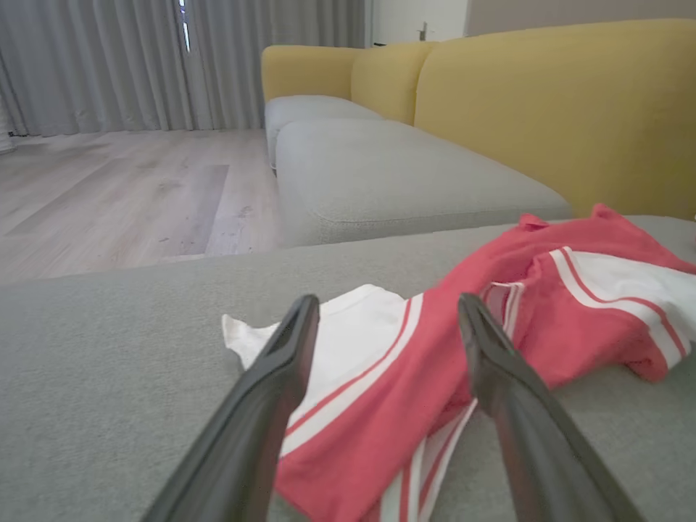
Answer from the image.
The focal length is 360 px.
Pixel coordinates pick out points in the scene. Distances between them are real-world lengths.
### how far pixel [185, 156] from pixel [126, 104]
about 4.1 feet

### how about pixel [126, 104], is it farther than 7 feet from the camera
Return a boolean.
true

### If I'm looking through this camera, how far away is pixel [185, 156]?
about 8.0 feet

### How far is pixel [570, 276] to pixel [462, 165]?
about 2.0 feet

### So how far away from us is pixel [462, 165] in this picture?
about 2.6 feet

